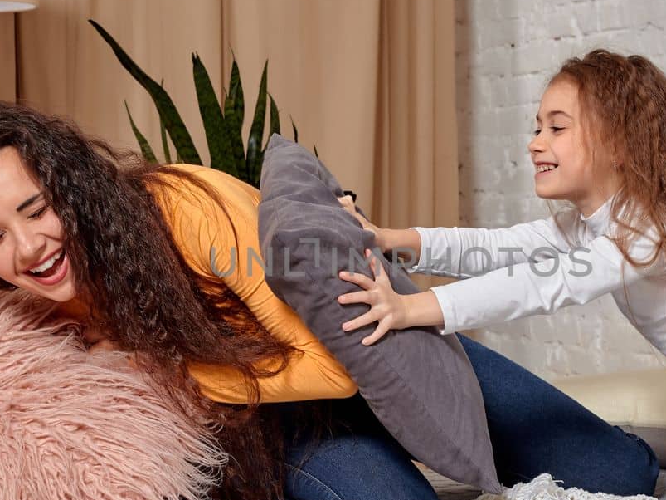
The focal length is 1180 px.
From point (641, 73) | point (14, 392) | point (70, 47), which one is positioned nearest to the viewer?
point (14, 392)

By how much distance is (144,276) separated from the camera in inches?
58.2

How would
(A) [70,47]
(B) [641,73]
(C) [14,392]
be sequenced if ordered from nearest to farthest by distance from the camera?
(C) [14,392]
(B) [641,73]
(A) [70,47]

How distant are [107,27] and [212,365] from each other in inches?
70.9

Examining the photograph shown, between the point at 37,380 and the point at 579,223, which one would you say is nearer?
the point at 37,380

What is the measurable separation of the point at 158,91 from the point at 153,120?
50 centimetres

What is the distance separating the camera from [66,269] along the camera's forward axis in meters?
1.50

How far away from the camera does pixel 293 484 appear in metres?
1.59

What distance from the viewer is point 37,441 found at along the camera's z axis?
1384mm

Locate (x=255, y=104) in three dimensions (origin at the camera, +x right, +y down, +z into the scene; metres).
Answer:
(-0.21, -0.39, 3.20)

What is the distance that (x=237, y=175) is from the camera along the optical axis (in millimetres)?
2681

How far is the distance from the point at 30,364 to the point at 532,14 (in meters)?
2.32

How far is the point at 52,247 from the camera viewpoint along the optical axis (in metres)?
1.49

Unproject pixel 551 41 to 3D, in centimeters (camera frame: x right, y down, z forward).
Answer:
(62, -59, 333)

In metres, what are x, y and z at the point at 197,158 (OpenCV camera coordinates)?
(-0.29, -0.20, 2.59)

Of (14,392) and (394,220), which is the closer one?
(14,392)

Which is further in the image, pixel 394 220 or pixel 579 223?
pixel 394 220

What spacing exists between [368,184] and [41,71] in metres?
0.95

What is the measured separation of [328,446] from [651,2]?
74.3 inches

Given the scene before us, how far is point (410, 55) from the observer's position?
353 centimetres

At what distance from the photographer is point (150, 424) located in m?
1.43

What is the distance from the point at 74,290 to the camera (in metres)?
1.50

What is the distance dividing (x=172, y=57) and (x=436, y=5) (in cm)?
84
